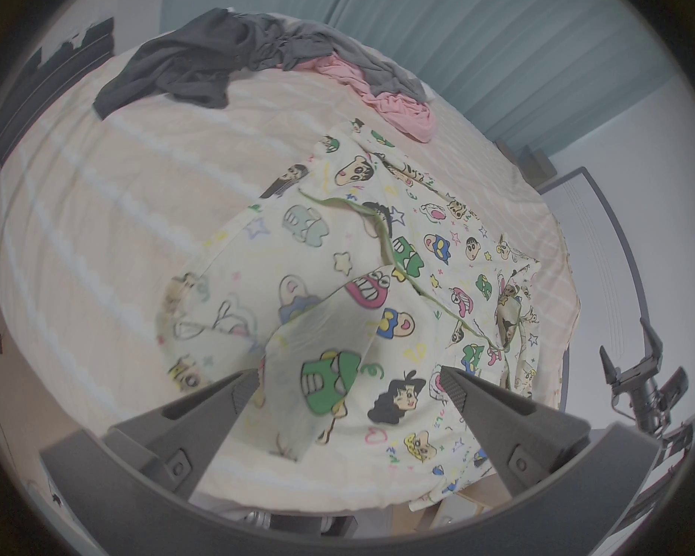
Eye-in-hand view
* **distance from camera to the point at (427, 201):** 27.9 centimetres
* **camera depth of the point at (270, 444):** 11.9 centimetres
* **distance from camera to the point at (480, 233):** 32.3 centimetres
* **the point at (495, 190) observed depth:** 47.9 centimetres
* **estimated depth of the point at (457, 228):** 29.1 centimetres
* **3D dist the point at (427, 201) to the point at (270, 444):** 35.6 centimetres
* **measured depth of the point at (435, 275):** 23.8 centimetres
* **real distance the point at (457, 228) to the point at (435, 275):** 11.8 centimetres
